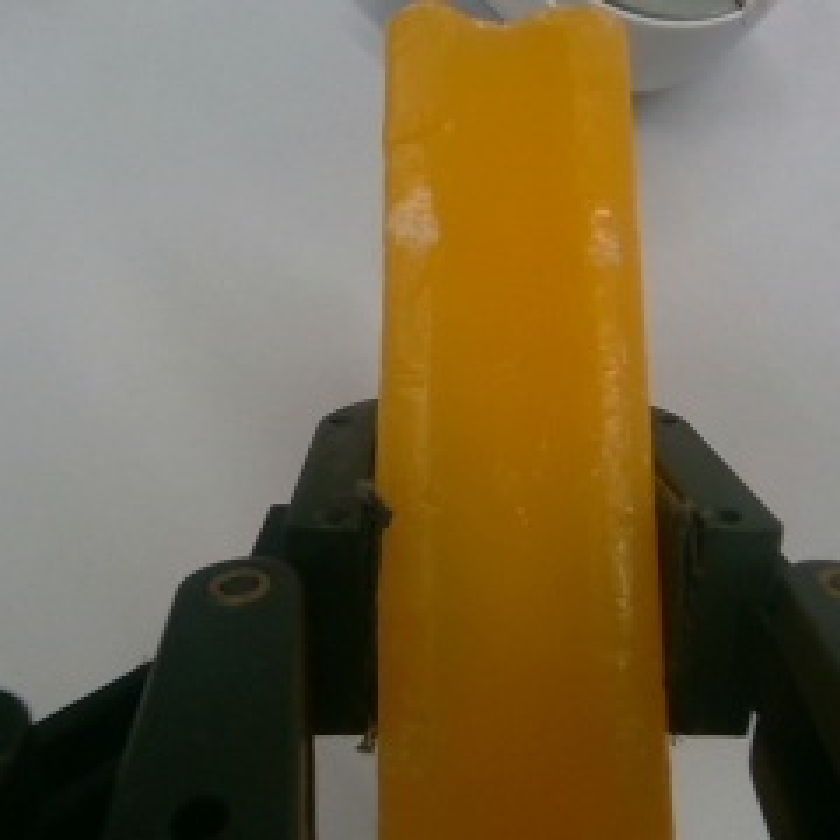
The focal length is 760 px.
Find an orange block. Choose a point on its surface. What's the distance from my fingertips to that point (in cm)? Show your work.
Where the fingertips would meet: pixel (493, 463), depth ≈ 11.2 cm
Orange block: pixel (519, 600), depth ≈ 7.8 cm
Forward = object depth - fingertip depth = 7.8 - 11.2 = -3.4 cm
Right of the fingertips ≈ 0.0 cm
Down from the fingertips ≈ 1.2 cm
Total distance = sqrt(forward^2 + right^2 + down^2) = sqrt((-3.4)^2 + 0.0^2 + 1.2^2) = 3.6 cm
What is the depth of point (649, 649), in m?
0.077
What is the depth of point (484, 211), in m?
0.086
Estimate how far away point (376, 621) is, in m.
0.079
